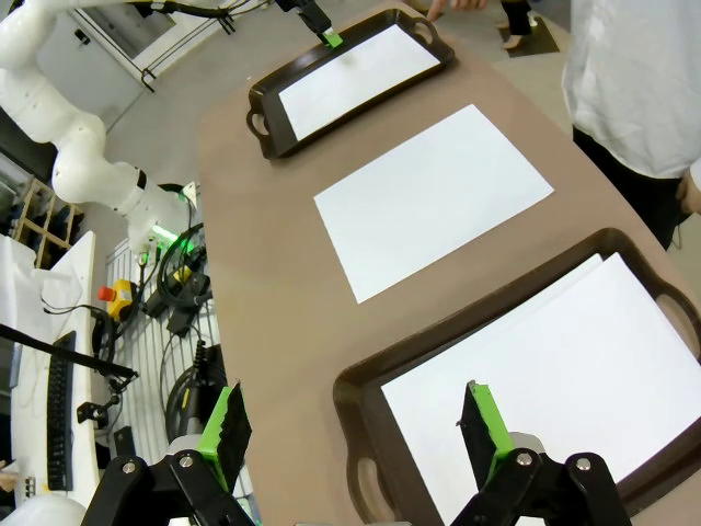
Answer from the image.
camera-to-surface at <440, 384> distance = 419 mm
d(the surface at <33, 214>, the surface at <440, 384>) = 3792 mm
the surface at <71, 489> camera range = 700 mm
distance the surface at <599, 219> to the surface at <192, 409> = 731 mm
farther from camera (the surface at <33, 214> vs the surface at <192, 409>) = The surface at <33, 214>
